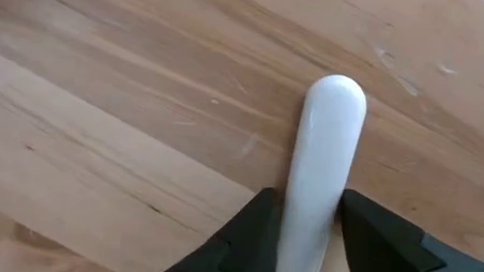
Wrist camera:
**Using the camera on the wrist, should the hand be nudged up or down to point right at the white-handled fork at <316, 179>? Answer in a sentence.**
As shown by the wrist cam, the gripper reaches the white-handled fork at <316, 179> in aim by moving up.

